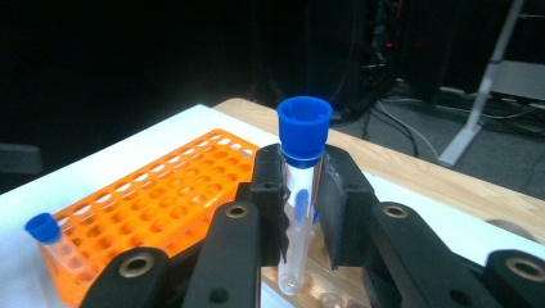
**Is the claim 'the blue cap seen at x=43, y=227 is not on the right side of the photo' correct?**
yes

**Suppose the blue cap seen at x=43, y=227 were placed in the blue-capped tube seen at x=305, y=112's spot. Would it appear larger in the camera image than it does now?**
yes

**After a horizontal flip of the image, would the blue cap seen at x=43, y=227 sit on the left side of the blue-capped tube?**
no

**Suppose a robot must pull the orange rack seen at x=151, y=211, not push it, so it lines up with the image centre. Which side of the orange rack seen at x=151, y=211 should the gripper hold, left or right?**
right

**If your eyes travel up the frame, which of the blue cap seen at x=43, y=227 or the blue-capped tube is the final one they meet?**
the blue-capped tube

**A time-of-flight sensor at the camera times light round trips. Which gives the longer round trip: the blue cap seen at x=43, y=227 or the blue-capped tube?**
the blue cap

